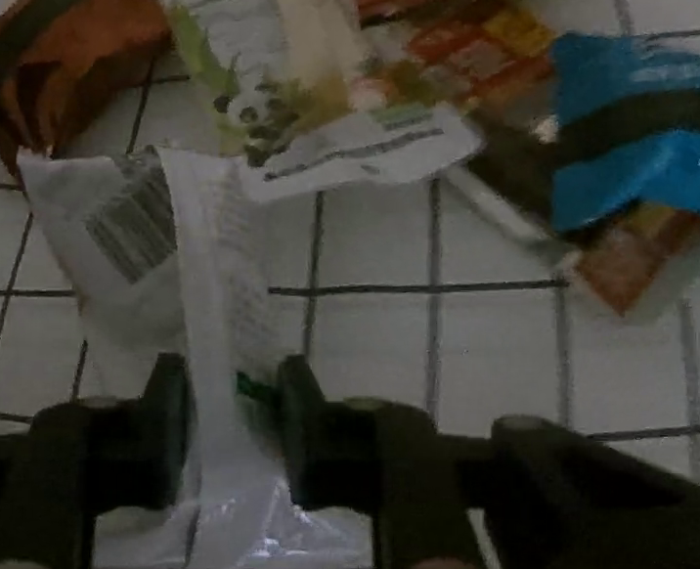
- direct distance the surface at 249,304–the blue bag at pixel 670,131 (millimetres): 115
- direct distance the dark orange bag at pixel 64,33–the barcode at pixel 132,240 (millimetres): 125
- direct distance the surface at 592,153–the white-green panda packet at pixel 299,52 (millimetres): 109
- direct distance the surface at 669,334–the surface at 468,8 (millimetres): 141
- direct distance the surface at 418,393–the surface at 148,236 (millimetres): 90
